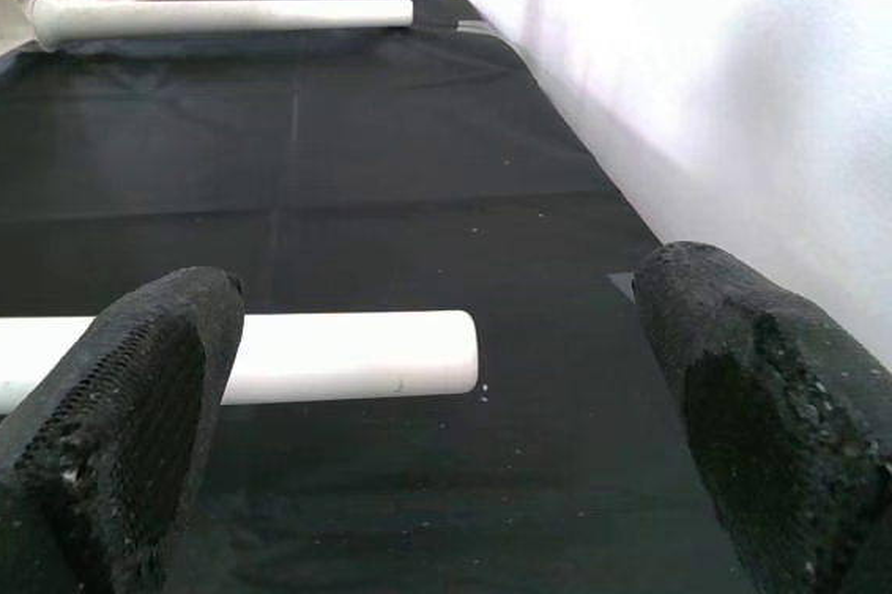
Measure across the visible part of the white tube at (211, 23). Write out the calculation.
True span: about 37.4 cm
Opposite edges: (33, 23), (410, 23)
Span in the image = 410 - 33 = 377 px
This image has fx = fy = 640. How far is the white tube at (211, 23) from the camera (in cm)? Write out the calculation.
Distance = focal length * true span / span in the image = 640 * 37.4 / 377 = 63.5 cm
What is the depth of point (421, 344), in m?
0.21
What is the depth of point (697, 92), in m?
0.36
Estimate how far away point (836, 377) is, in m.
0.06
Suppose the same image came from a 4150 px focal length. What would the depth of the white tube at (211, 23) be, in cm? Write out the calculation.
Distance = focal length * true span / span in the image = 4150 * 37.4 / 377 = 411.7 cm
